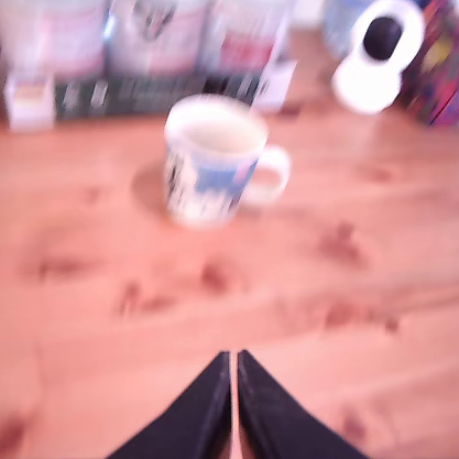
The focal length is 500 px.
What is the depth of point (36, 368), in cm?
32.9
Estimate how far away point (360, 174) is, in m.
0.532
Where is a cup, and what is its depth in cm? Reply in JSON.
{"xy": [215, 135], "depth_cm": 44.9}
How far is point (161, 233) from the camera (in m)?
0.426
